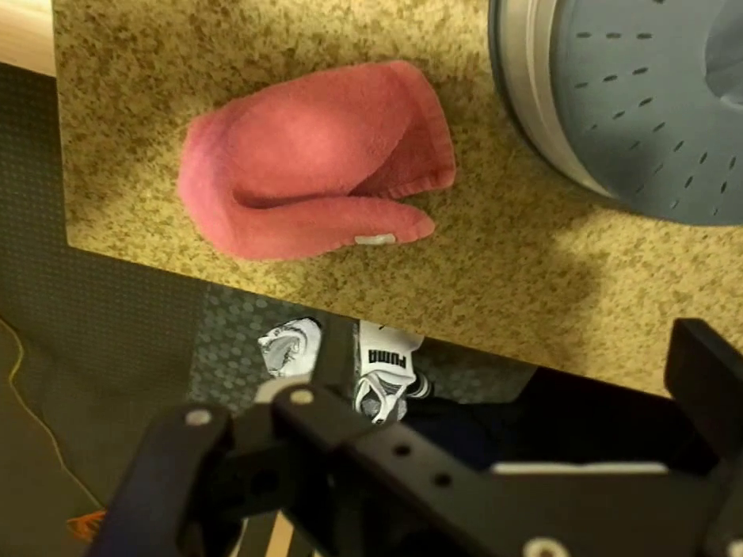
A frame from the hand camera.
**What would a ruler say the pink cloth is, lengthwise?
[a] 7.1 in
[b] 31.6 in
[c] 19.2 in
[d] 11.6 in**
a

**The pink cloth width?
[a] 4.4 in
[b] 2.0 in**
a

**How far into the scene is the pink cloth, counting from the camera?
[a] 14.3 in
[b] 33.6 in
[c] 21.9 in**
a

